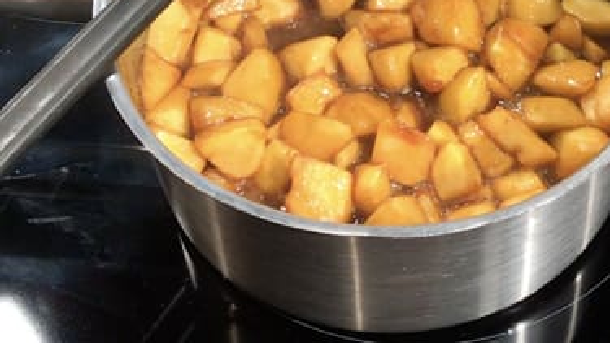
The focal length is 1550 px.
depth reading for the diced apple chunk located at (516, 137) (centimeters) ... 53.6
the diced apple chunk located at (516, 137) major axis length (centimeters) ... 3.0
